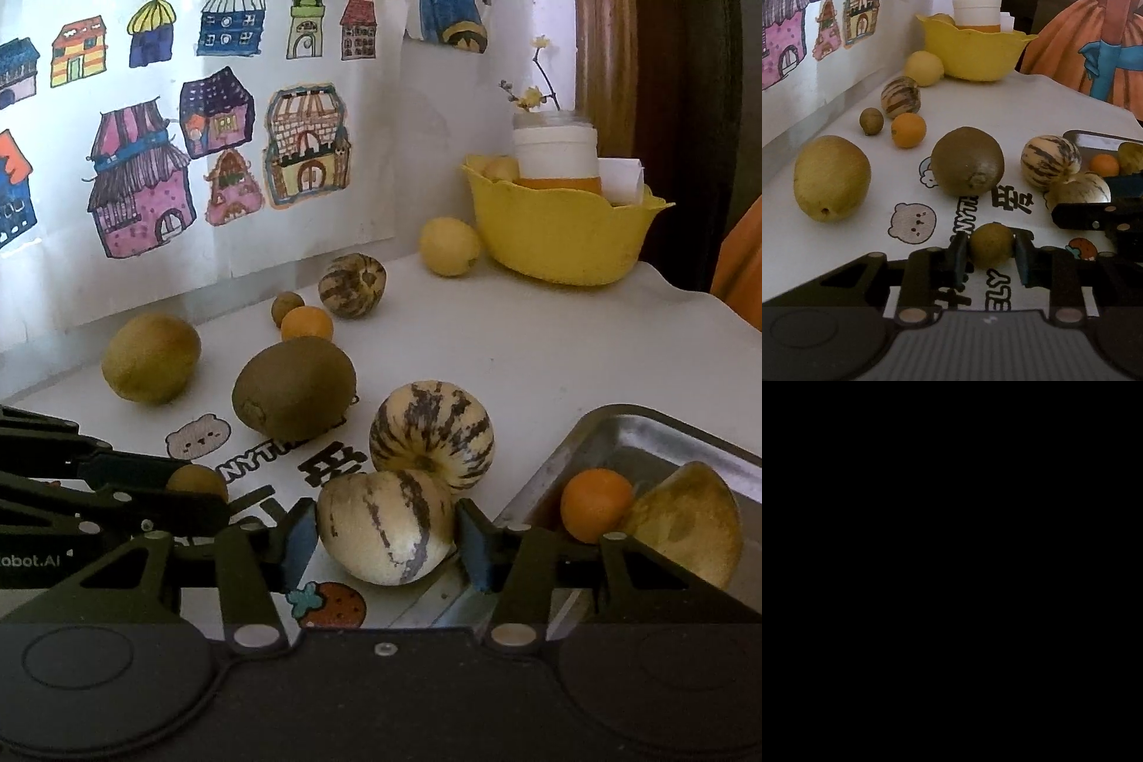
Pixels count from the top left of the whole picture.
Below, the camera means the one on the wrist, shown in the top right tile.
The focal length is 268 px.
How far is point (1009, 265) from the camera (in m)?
0.168
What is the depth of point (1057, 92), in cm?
50.7
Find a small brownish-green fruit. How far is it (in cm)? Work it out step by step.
Position in the image: (991, 244)
Opposite edges: (989, 223), (994, 268)
Size in the image = sqrt((994 - 989)^2 + (268 - 223)^2) = 45 px
Real size ≈ 2.7 cm
Depth = focal length * real size / size in the image = 268 * 2.7 / 45 = 16.1 cm
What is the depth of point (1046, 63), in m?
0.762
